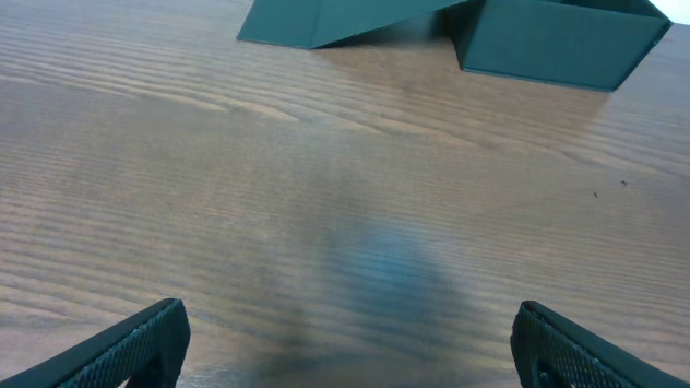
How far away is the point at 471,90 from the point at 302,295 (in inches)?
10.83

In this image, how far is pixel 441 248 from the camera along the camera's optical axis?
24.5 centimetres

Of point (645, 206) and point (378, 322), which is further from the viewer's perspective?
point (645, 206)

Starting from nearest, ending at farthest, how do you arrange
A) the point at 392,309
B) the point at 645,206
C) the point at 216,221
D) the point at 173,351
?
the point at 173,351 → the point at 392,309 → the point at 216,221 → the point at 645,206

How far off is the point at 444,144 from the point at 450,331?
0.530 feet

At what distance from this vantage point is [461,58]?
0.387 meters

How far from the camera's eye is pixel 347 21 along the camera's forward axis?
373 mm

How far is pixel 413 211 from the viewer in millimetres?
262

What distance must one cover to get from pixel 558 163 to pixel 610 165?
0.053 meters

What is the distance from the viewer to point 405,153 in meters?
0.298

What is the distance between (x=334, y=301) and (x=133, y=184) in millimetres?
163

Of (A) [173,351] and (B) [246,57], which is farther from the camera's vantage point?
(B) [246,57]

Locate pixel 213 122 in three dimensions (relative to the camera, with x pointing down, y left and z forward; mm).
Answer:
(-59, 109, 295)

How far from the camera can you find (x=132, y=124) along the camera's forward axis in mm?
284

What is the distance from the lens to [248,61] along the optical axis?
351 millimetres

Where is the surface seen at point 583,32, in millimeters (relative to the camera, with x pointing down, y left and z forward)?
(-160, -236, 345)

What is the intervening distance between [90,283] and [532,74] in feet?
1.438

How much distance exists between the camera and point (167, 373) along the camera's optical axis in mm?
86

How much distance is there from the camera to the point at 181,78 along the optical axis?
1.067ft

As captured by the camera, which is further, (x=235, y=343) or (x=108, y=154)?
(x=108, y=154)

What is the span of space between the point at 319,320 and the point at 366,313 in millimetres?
28

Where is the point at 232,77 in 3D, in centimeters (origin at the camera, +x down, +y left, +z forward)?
(-11.0, 10.6, 33.4)

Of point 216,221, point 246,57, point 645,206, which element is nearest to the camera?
point 216,221
